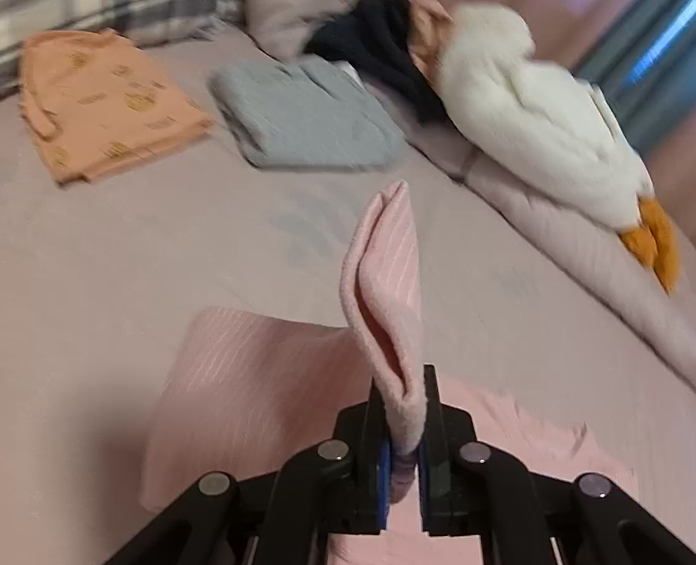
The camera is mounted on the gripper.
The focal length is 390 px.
> Using depth, how far is the folded orange garment @ (108, 114) from the point at (558, 108)?
Roughly 57.2 cm.
> Report the depth value at the point at (558, 108).
Roughly 45.5 cm.
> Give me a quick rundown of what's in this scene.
A black two-jaw gripper is pinching a pink striped garment over a pale bed. Farther back there are an orange printed garment and a grey-green one, both folded, with a plaid fabric at the top left. A white plush toy with orange feet lies on the right near some dark cloth, with a blue-grey curtain behind it.
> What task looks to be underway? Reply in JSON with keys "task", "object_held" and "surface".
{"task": "folding clothes", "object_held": "pink striped garment", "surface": "bed"}
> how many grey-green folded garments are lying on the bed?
Just one
> From where this photo was taken, how far away is the folded orange garment @ (108, 114)?
Roughly 30.4 cm.
> How far off is the white plush duck @ (540, 121) from whoever took this picture?
Roughly 45.7 cm.
